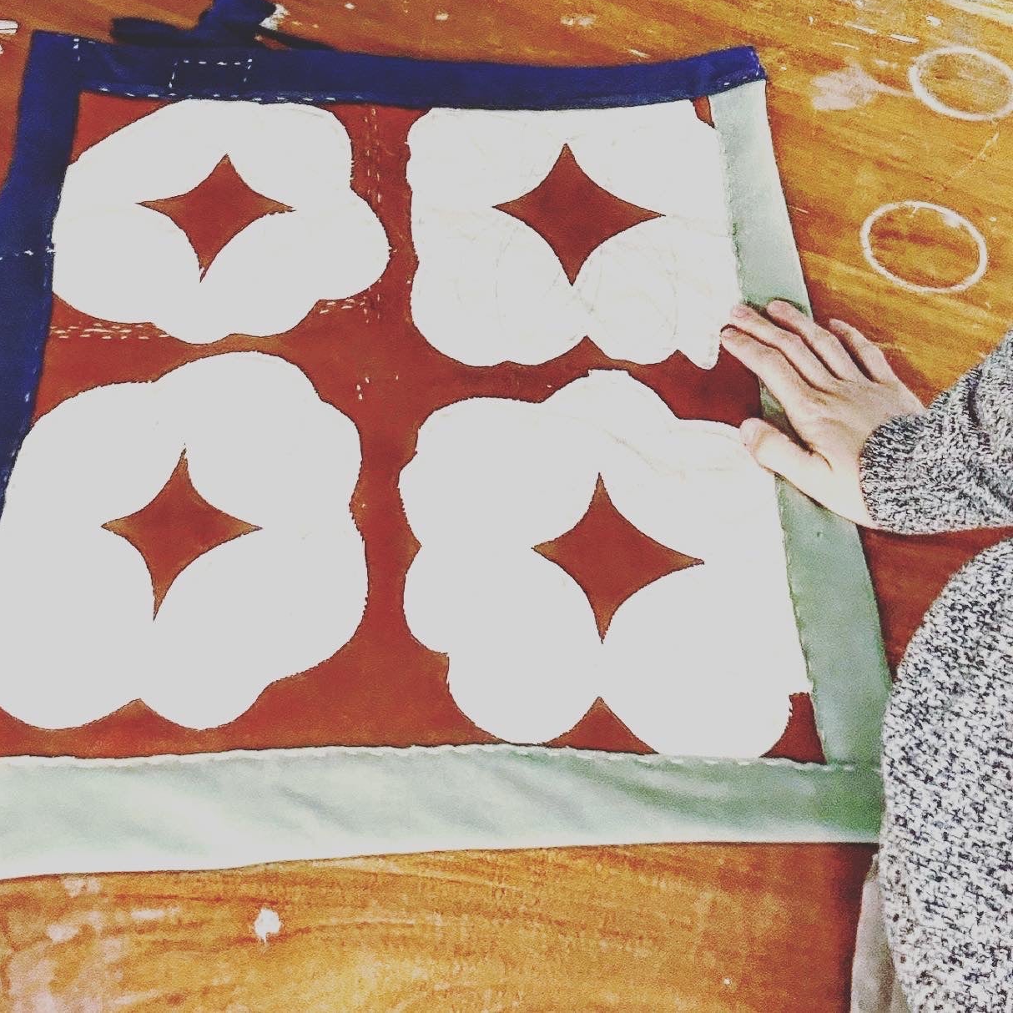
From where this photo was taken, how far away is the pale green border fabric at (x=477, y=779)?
about 90.6 cm
